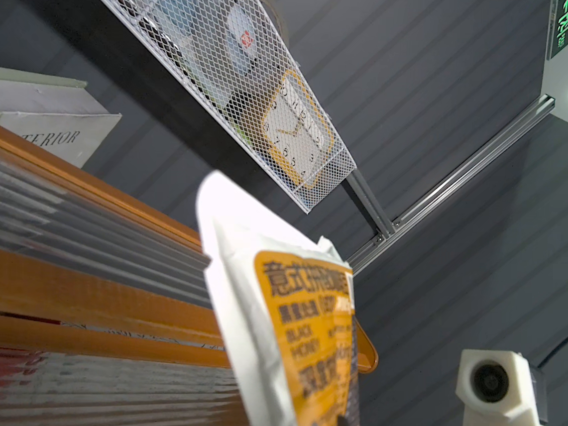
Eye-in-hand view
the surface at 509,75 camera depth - 67 cm
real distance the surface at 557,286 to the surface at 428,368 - 31 cm
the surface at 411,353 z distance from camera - 73 cm
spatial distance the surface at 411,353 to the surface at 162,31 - 73 cm
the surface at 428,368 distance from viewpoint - 70 cm
